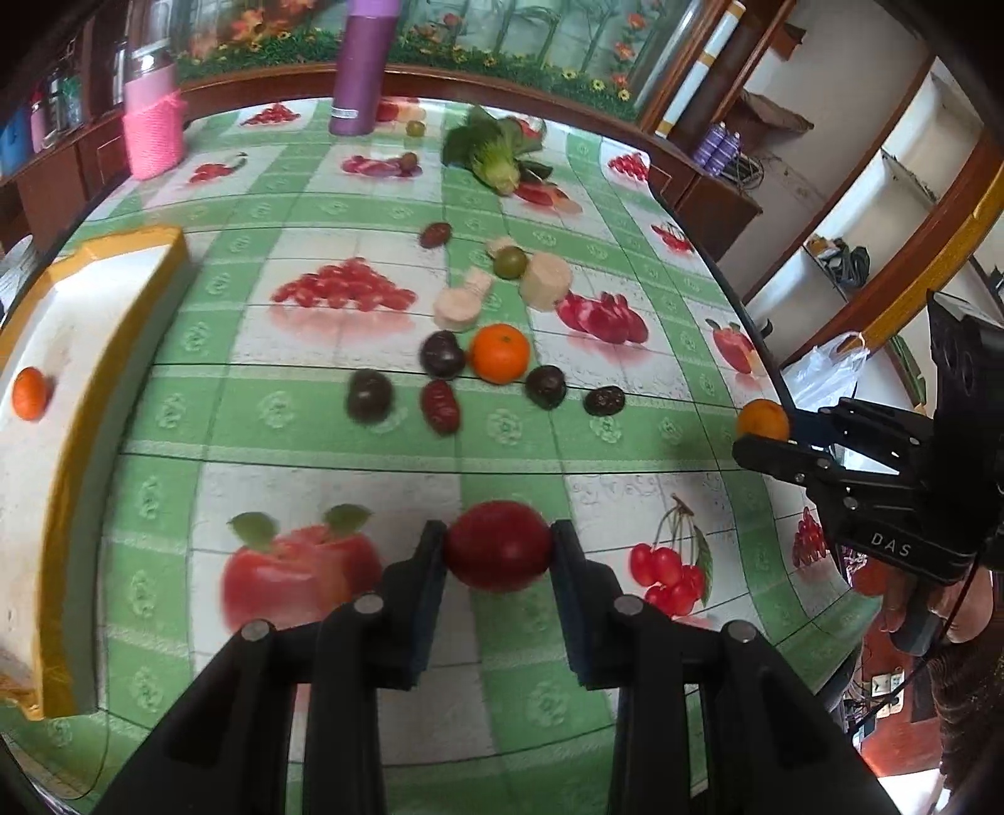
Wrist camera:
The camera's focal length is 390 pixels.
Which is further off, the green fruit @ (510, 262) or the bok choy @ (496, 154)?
bok choy
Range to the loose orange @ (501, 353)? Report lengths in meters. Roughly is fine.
0.21
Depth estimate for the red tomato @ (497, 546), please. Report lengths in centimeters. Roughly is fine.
10
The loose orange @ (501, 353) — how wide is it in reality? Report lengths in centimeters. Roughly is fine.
3
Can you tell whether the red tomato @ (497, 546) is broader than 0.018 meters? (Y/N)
Y.
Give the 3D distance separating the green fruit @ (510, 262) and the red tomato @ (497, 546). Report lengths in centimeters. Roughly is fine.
22
